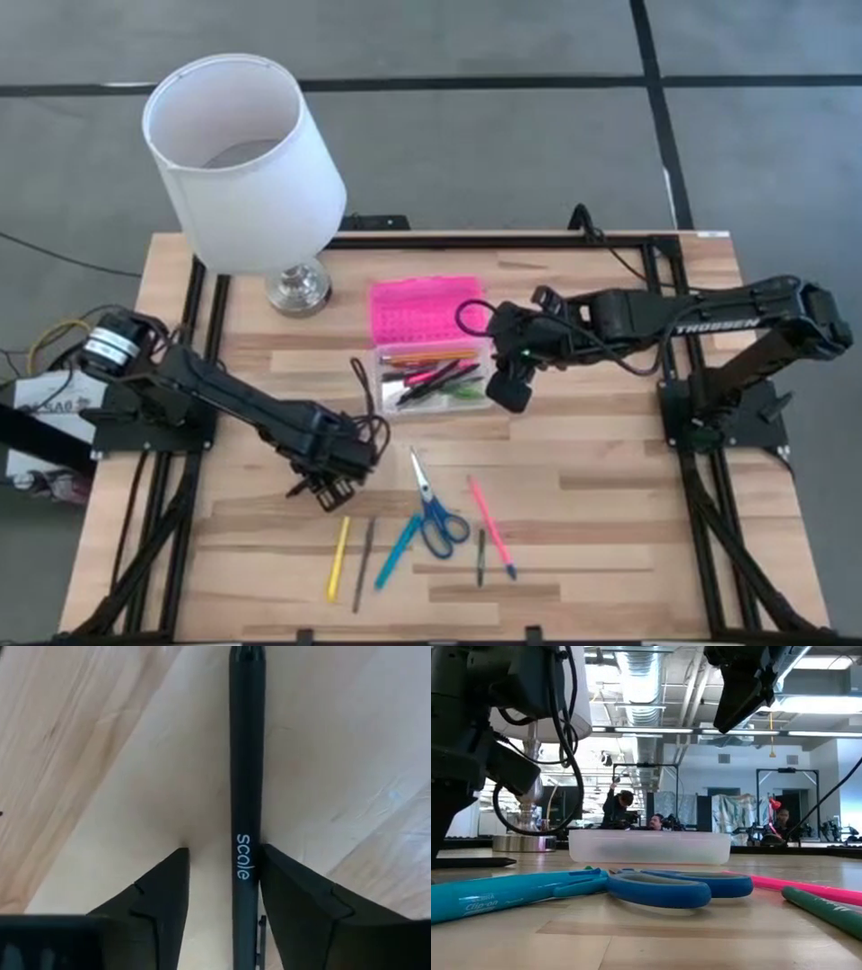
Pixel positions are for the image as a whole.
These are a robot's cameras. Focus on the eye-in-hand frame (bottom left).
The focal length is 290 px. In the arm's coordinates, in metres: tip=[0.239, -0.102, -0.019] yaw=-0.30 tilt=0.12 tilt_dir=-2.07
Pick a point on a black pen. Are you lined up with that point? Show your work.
Black pen: pixel (245, 754)
Where the gripper would land: (227, 861)
Error right in the picture ≈ 0.003 m
Error up in the picture ≈ 0.045 m
Picture right, in the arm's axes = (cos(yaw), sin(yaw)) = (cos(-0.30), sin(-0.30)) = (0.955, -0.296)
Picture up, in the arm's axes = (-sin(yaw), cos(yaw)) = (0.296, 0.955)
Move = error right × picture right + error up × picture up = 0.003 × (0.955, -0.296) + 0.045 × (0.296, 0.955) = (0.016, 0.042) m
Target = tip + move = (0.239, -0.102) + (0.016, 0.042) = (0.255, -0.060) m
Length of the move = √(0.016² + 0.042²) = 0.045 m
Lined up (within 0.02 m)? 0.045 ≥ 0.02, so no
